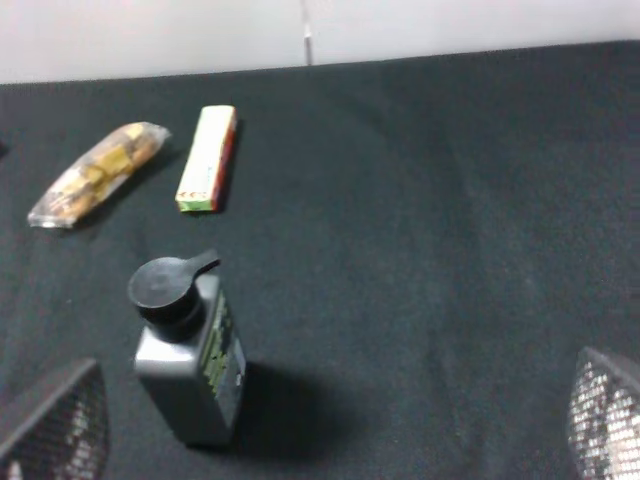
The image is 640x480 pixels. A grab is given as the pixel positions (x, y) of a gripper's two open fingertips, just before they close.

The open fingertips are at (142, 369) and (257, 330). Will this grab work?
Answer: No

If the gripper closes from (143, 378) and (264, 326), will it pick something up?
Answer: No

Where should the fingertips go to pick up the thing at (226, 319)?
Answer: [[132, 325], [240, 287]]

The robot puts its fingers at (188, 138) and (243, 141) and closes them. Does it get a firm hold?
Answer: Yes

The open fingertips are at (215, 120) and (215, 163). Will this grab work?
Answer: No

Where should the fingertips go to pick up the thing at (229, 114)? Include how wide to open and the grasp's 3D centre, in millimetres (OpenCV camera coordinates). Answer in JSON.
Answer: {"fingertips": [[183, 160], [238, 160]], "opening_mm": 52, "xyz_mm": [-103, -74, 566]}

